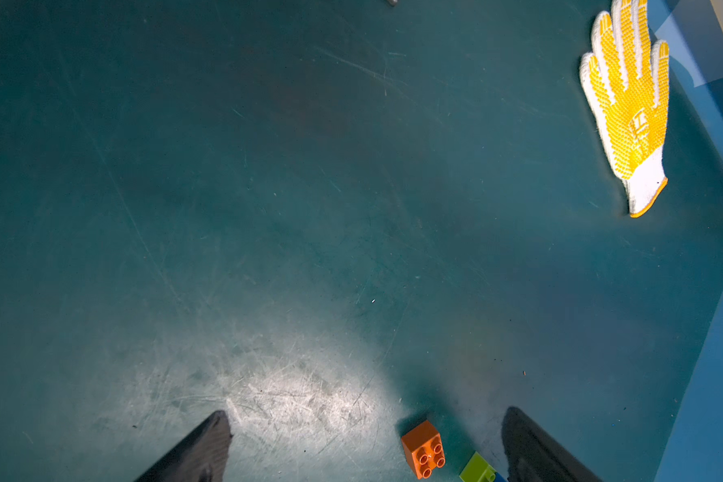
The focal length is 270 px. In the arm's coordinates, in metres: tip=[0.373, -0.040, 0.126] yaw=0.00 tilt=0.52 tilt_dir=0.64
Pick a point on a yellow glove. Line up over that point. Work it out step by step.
Yellow glove: pixel (625, 87)
Where the gripper would land: (300, 301)
Gap right in the image ≈ 0.348 m
Gap up in the image ≈ 0.179 m
Image right, in the arm's axes = (cos(yaw), sin(yaw)) = (cos(0.00), sin(0.00)) = (1.000, 0.000)
Image up, in the arm's axes = (-sin(yaw), cos(yaw)) = (0.000, 1.000)
Move = gap right * image right + gap up * image up = 0.348 * (1.000, 0.000) + 0.179 * (0.000, 1.000) = (0.348, 0.179) m
Goal = tip + move = (0.373, -0.040) + (0.348, 0.179) = (0.721, 0.139) m
Distance to move = sqrt(0.348^2 + 0.179^2) = 0.391 m
Lined up already (within 0.02 m)? 0.391 >= 0.02, so no
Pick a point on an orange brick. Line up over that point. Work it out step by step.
Orange brick: pixel (423, 445)
Where the gripper would land: (300, 301)
Gap right in the image ≈ 0.099 m
Gap up in the image ≈ -0.134 m
Image right, in the arm's axes = (cos(yaw), sin(yaw)) = (cos(0.00), sin(0.00)) = (1.000, 0.000)
Image up, in the arm's axes = (-sin(yaw), cos(yaw)) = (0.000, 1.000)
Move = gap right * image right + gap up * image up = 0.099 * (1.000, 0.000) + (-0.134) * (0.000, 1.000) = (0.099, -0.134) m
Goal = tip + move = (0.373, -0.040) + (0.099, -0.134) = (0.472, -0.174) m
Distance to move = sqrt(0.099^2 + (-0.134)^2) = 0.167 m
Lined up already (within 0.02 m)? 0.167 >= 0.02, so no
